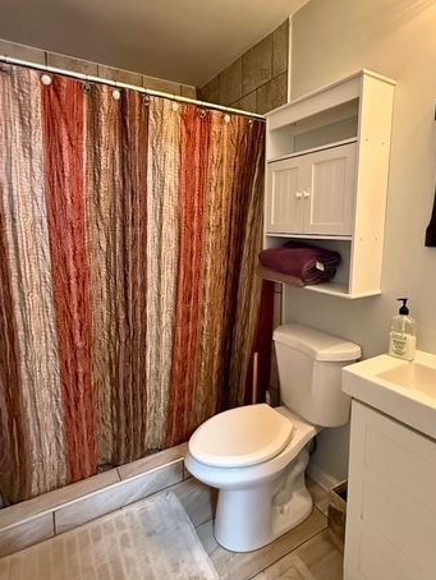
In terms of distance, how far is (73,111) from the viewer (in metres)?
1.36

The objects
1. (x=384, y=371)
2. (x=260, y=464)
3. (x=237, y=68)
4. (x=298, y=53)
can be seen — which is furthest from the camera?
(x=237, y=68)

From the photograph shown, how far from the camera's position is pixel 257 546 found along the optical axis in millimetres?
1501

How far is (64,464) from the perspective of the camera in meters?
1.67

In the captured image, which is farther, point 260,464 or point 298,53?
point 298,53

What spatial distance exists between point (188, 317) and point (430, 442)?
3.81 ft

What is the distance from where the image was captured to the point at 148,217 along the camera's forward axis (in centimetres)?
160

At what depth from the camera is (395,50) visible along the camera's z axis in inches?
48.0

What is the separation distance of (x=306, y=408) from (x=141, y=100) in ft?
5.11

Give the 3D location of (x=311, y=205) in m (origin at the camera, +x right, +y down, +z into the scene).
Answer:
(0.41, -0.38, 1.47)

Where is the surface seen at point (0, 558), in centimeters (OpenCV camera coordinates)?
(-88, 109, 150)

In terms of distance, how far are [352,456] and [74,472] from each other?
4.21 feet

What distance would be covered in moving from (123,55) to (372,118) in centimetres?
160

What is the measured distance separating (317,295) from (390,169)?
0.67 m

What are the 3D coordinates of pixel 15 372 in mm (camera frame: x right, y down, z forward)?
(-835, 333, 1472)

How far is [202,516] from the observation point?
1681mm

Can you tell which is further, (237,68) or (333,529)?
(237,68)

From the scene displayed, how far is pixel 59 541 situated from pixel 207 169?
180cm

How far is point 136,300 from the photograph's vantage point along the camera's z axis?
1634 millimetres

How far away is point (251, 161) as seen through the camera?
177cm

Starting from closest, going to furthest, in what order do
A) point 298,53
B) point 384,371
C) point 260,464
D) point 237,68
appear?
point 384,371 < point 260,464 < point 298,53 < point 237,68

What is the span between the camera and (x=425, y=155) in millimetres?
1181
